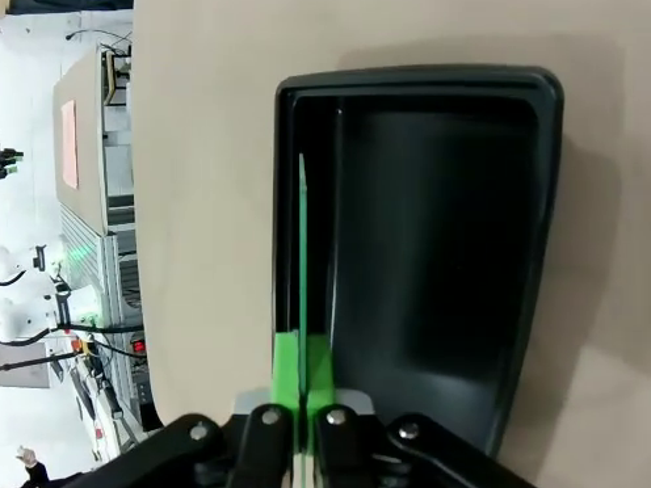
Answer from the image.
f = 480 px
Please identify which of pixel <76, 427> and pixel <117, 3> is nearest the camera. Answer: Pixel <117, 3>.
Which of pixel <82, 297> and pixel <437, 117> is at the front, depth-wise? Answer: Pixel <437, 117>.
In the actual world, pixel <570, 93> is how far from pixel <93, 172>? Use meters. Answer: 1.44 meters.
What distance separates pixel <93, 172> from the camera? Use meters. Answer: 1.33 meters.
